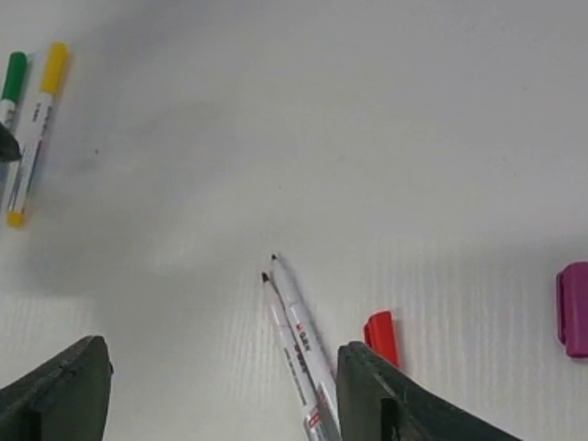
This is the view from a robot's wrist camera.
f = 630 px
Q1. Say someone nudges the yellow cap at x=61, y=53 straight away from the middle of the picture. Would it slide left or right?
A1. left

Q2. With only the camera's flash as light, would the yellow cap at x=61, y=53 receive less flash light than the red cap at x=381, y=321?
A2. yes

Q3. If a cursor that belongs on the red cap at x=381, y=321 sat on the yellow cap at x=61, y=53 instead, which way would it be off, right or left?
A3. left

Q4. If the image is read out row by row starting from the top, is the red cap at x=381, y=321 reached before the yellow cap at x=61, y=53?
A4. no

